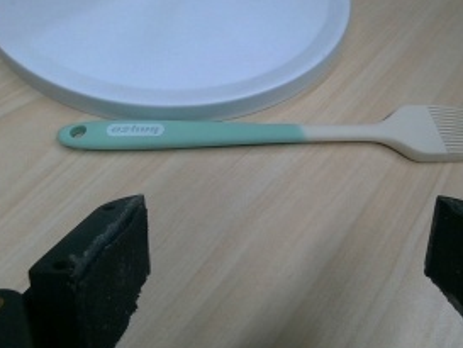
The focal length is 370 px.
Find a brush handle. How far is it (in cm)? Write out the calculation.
Position in the image: (119, 134)
Opposite edges: (58, 134), (304, 134)
Apparent size = 304 - 58 = 246 px
Actual size ≈ 10.9 cm
Distance from the camera = focal length · actual size / apparent size = 370 · 10.9 / 246 = 16.4 cm
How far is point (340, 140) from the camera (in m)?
0.176
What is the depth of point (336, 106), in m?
0.192
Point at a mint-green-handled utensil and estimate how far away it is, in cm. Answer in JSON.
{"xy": [435, 133], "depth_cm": 17.8}
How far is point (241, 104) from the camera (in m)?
0.175
